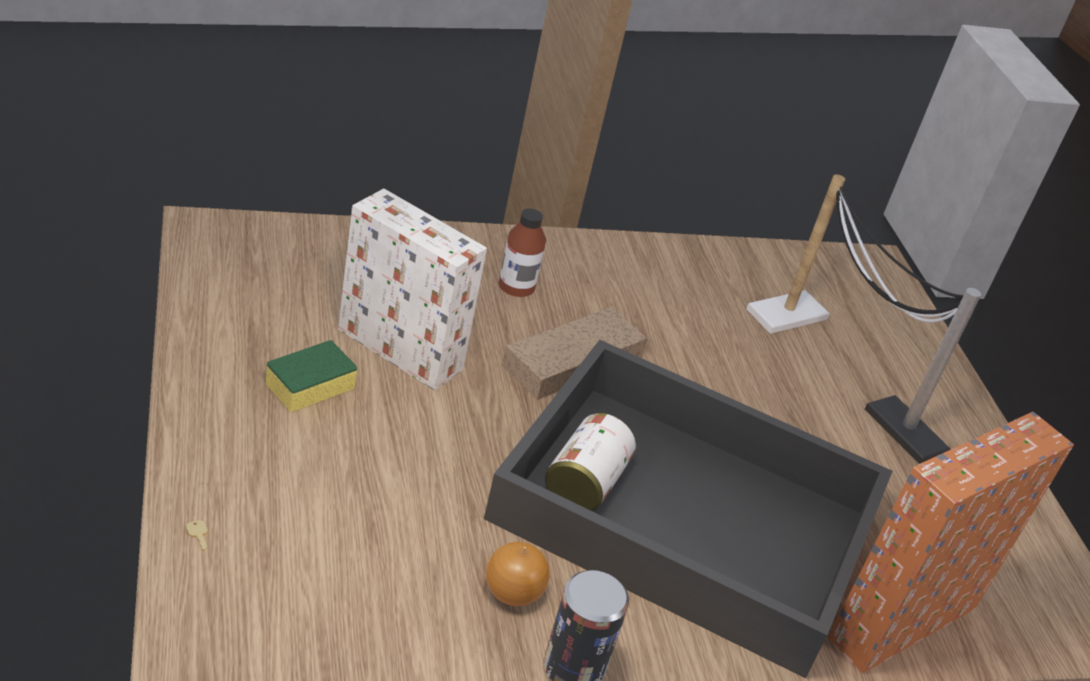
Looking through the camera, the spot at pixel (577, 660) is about 1.34 m away.
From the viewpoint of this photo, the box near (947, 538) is 1.35 m away.
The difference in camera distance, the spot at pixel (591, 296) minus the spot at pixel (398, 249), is 0.30 m.
